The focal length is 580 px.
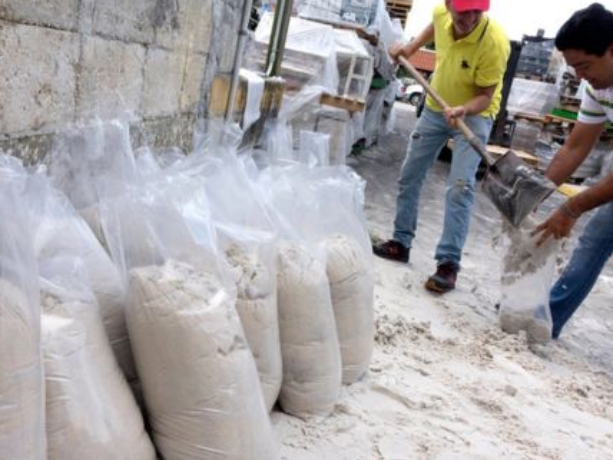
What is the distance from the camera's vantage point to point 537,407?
7.63 ft

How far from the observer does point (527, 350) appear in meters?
2.86

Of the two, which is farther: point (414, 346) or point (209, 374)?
point (414, 346)

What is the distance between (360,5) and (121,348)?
701cm

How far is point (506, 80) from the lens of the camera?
29.6 ft

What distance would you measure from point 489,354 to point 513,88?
9.84 meters

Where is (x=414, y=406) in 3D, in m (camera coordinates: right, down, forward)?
(0.38, 0.62, 2.07)

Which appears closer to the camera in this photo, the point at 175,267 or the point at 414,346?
the point at 175,267

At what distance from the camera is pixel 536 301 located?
115 inches

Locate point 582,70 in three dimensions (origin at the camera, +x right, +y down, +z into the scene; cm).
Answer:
(117, -68, 252)

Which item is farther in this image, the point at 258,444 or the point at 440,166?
the point at 440,166

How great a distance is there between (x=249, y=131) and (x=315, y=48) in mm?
3537

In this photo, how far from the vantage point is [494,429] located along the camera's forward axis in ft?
6.77

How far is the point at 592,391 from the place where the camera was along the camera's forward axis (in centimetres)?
260

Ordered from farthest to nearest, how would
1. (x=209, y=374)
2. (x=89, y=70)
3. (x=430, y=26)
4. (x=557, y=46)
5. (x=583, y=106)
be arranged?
(x=430, y=26)
(x=583, y=106)
(x=557, y=46)
(x=89, y=70)
(x=209, y=374)

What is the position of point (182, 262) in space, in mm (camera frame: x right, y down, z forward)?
(-306, 81, 1404)

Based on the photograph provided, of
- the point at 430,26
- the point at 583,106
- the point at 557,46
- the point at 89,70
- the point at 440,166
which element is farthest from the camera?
the point at 440,166

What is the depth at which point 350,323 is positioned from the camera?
203 cm

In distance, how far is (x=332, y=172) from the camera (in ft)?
7.60

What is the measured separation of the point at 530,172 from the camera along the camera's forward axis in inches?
115

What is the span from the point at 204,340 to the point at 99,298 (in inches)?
11.7

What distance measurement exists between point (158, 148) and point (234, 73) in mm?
846

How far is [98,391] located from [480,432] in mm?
1359
